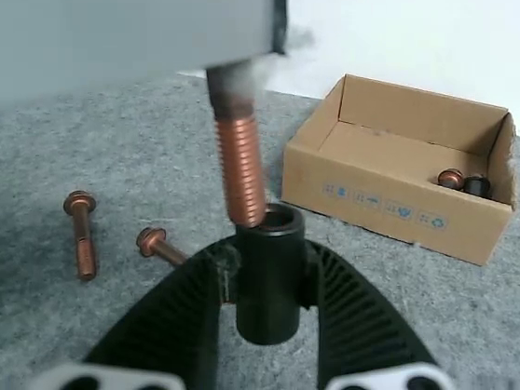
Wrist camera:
For the cardboard box, the width is 15.6 cm.
The sleeve has a depth from the camera of 11.1 cm.
